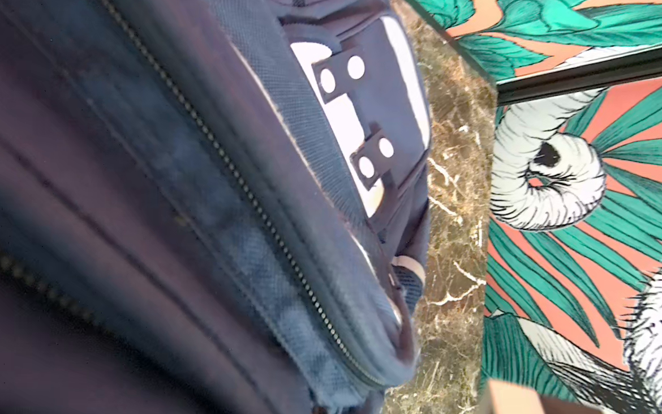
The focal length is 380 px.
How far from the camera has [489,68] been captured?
27.11 inches

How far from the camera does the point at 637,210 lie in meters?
0.600

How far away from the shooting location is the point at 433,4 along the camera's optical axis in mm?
535

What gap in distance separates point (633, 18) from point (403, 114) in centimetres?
43.2

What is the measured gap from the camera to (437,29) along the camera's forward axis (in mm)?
531

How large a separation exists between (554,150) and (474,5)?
11.38 inches

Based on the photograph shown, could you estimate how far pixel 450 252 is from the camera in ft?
1.791

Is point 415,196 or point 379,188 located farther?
point 415,196

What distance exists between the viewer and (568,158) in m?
0.669

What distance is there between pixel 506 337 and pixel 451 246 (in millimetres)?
247

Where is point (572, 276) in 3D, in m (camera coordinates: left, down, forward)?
(-0.375, 0.102, 0.637)

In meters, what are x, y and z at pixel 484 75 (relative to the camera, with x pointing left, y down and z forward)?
(-0.245, -0.199, 0.647)

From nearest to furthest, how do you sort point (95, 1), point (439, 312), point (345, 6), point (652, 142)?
point (95, 1), point (345, 6), point (439, 312), point (652, 142)

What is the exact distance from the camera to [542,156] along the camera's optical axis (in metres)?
0.696

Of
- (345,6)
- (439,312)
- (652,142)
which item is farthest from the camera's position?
(652,142)

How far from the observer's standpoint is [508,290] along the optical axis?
2.278 feet

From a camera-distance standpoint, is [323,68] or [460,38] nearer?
[323,68]

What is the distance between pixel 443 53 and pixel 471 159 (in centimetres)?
15.5

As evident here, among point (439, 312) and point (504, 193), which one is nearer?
point (439, 312)

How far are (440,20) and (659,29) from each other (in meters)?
0.287

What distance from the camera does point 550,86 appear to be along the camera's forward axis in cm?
68.8

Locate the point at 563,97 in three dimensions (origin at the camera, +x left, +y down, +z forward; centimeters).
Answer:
(-39.0, -17.3, 69.0)

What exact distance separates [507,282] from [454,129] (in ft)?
0.977
